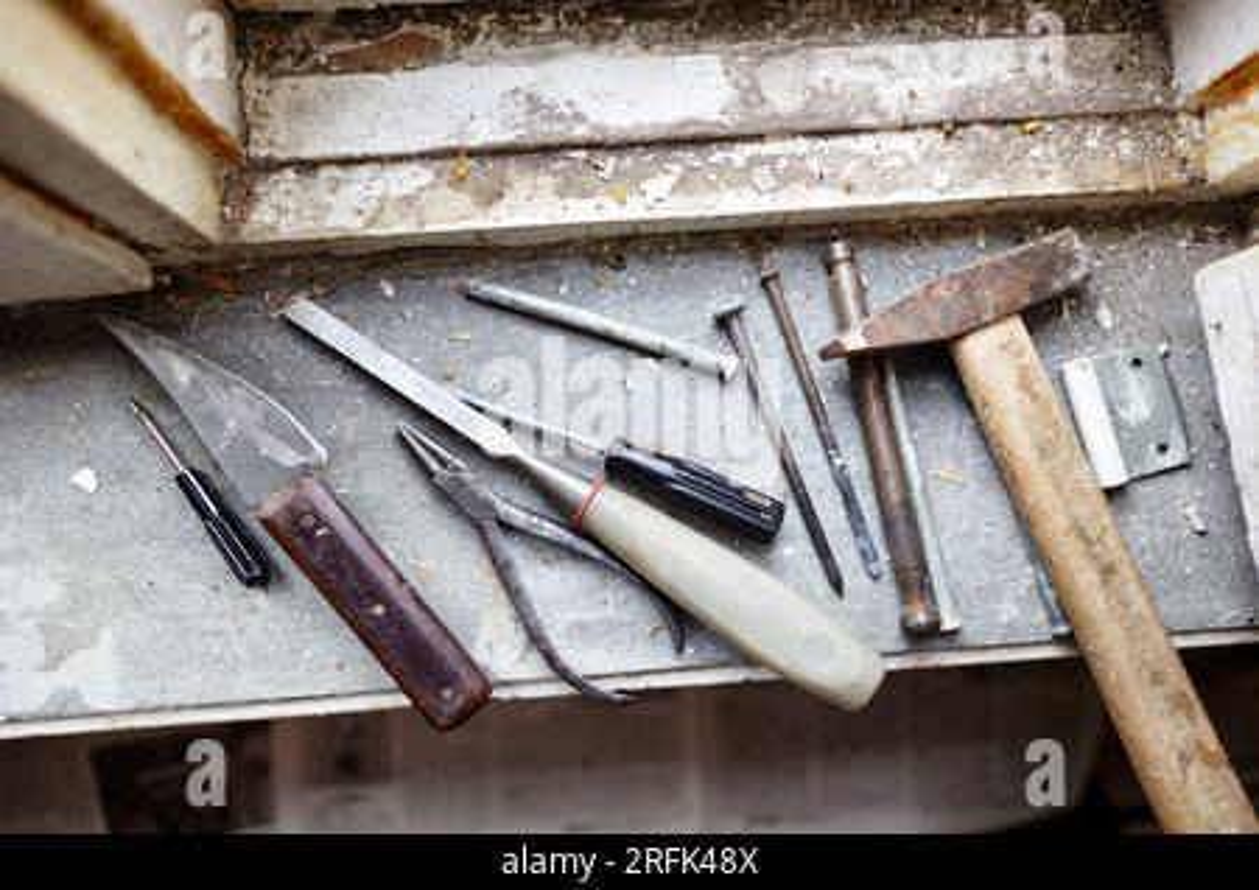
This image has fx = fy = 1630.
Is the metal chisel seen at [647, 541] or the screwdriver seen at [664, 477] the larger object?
The metal chisel

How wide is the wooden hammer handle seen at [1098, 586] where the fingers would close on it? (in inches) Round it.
1 inch

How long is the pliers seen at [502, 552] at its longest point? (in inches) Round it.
5 inches

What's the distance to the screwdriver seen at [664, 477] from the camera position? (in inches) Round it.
24 inches

